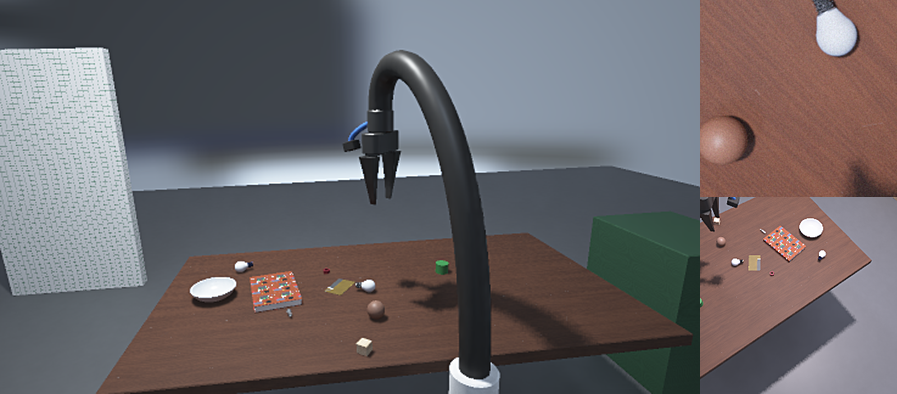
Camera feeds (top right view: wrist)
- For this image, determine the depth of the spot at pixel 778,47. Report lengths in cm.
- 38.8 centimetres
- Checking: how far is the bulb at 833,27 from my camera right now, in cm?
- 35.0 centimetres
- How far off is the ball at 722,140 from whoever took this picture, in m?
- 0.369 metres
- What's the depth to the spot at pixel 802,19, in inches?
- 15.0 inches
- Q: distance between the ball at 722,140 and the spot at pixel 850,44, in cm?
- 13.1 centimetres
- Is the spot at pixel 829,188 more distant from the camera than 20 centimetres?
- yes
